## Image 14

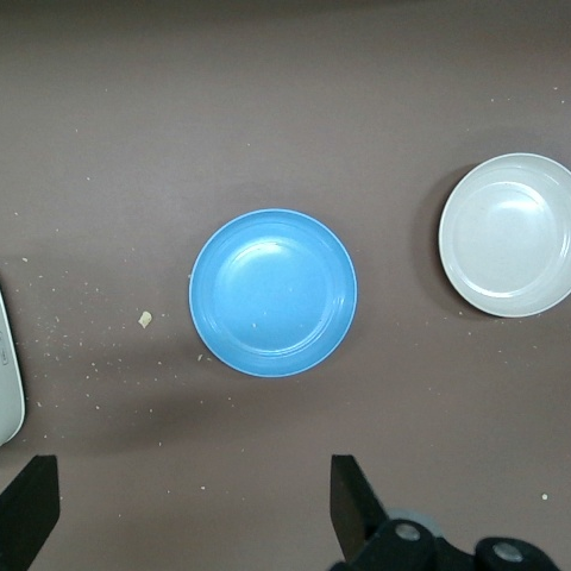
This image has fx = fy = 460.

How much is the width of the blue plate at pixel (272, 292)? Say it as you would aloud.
Twenty centimetres.
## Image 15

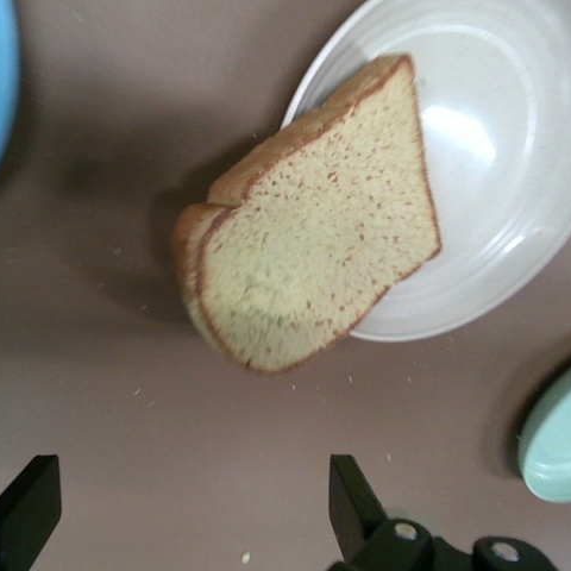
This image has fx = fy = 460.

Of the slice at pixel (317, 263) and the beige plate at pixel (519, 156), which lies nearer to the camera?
The slice.
